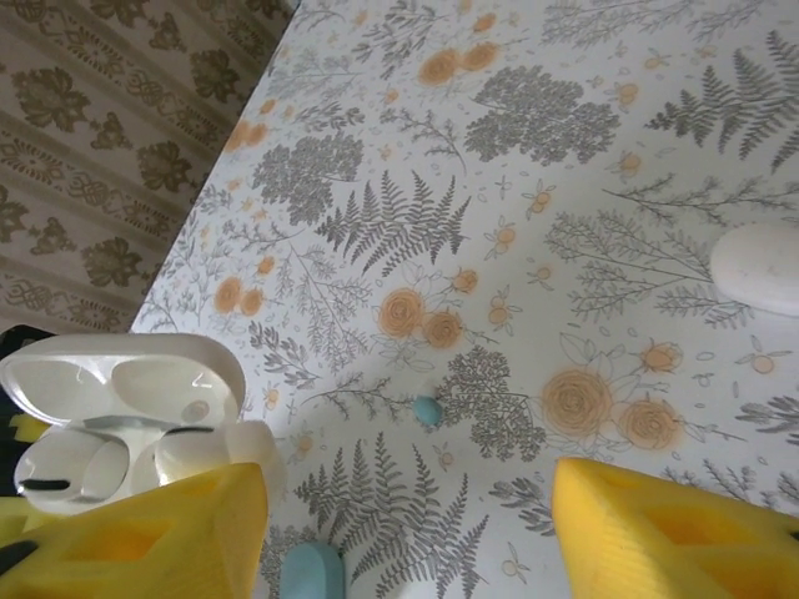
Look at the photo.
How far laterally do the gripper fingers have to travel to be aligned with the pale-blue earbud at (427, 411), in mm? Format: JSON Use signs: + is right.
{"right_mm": 17}

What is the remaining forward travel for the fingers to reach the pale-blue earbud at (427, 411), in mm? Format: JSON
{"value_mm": 199}

